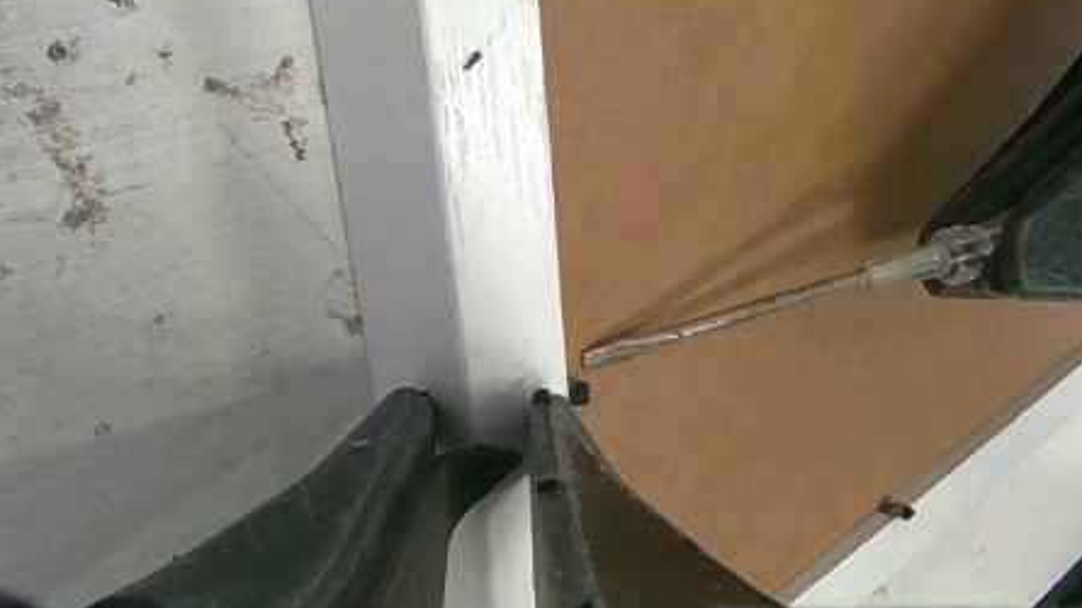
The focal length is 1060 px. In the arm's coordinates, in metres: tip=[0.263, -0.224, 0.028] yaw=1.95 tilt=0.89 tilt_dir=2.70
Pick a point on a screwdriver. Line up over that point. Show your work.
Screwdriver: at (949, 261)
Going straight down, the gripper lands at: (480, 412)
Offset right in the picture ≈ 0.089 m
Offset up in the picture ≈ 0.010 m
Picture right, in the arm's axes = (cos(yaw), sin(yaw)) = (cos(1.95), sin(1.95)) = (-0.370, 0.929)
Picture up, in the arm's axes = (-sin(yaw), cos(yaw)) = (-0.929, -0.370)
Move = offset right · picture right + offset up · picture up = 0.089 · (-0.370, 0.929) + 0.010 · (-0.929, -0.370) = (-0.042, 0.079) m
Goal = tip + move = (0.263, -0.224) + (-0.042, 0.079) = (0.221, -0.145) m
Length of the move = √((-0.042)² + 0.079²) = 0.089 m
Lined up before the move (within 0.02 m)? 0.089 ≥ 0.02, so no
